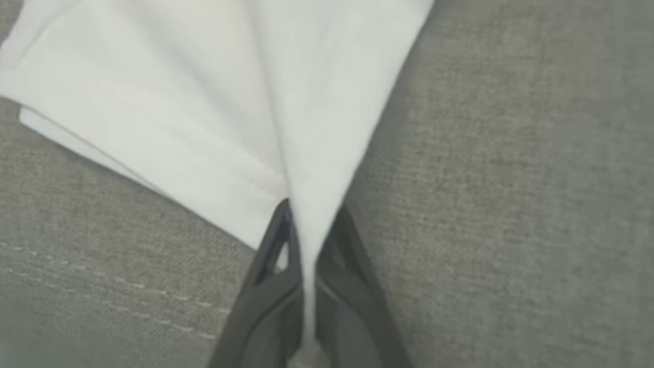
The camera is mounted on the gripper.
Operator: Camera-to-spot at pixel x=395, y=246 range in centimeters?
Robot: 8.4cm.
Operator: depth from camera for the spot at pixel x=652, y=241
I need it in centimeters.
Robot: 7.0cm.
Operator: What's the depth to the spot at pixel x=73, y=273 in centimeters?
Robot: 11.2cm.
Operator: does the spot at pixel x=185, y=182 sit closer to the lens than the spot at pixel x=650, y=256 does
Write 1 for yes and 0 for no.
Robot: 0
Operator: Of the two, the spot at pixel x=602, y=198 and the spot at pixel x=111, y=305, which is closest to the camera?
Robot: The spot at pixel x=602, y=198.
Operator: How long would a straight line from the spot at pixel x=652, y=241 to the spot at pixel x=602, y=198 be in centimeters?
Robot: 0.8cm.
